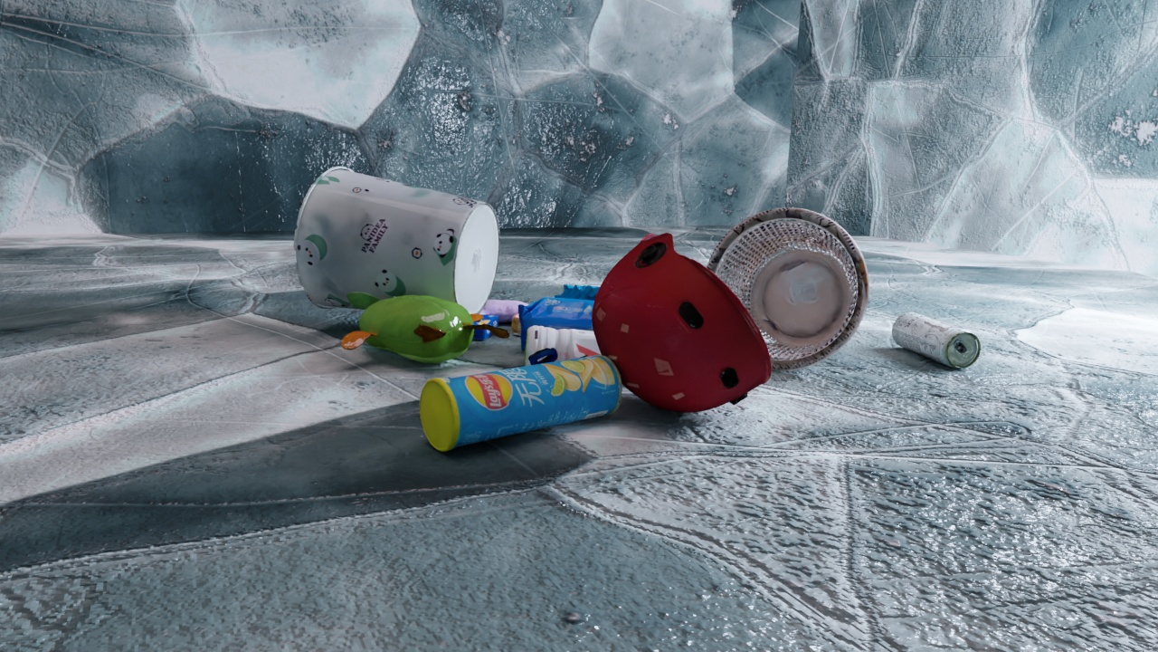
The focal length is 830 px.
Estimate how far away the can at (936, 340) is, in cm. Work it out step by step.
Opposite edges: (892, 325), (978, 356)
Physical size across the line of sight ≈ 13.8 cm
Size in pixels = √((978 − 892)² + (356 − 325)²) = 91 px
Depth = focal length × physical size ÷ size in pixels = 830 × 13.8 ÷ 91 = 125.9 cm
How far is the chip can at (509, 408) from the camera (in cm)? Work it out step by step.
Opposite edges: (419, 416), (622, 387)
Physical size across the line of sight ≈ 21.2 cm
Size in pixels = √((622 − 419)² + (416 − 387)²) = 205 px
Depth = focal length × physical size ÷ size in pixels = 830 × 21.2 ÷ 205 = 85.8 cm
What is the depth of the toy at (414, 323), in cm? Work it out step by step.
Opposite edges: (354, 306), (509, 334)
Physical size across the line of sight ≈ 21.7 cm
Size in pixels = √((509 − 354)² + (334 − 306)²) = 158 px
Depth = focal length × physical size ÷ size in pixels = 830 × 21.7 ÷ 158 = 114.0 cm
